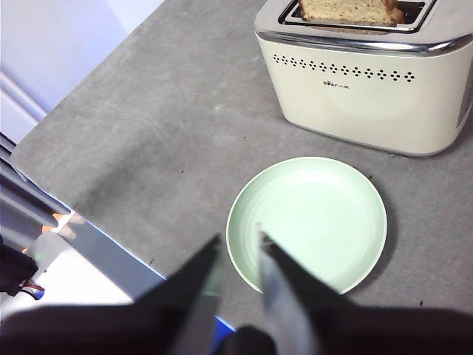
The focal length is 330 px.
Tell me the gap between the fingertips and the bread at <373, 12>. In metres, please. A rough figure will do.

0.31 m.

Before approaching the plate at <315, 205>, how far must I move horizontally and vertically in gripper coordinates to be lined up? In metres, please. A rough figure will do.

It's 0.10 m right and 0.12 m down.

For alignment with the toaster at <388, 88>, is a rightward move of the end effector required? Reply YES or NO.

YES

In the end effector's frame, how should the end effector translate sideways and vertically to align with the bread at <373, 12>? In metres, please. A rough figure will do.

Shift 0.13 m right and 0.10 m up.

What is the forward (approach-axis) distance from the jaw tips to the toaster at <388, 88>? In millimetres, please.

Looks like 249 mm.

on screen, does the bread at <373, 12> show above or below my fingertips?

In the image, the bread at <373, 12> is above the fingertips.

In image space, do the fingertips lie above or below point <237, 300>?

In the frame, the fingertips are above point <237, 300>.

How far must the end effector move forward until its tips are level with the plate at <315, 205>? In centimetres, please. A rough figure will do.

Something like 29 cm.

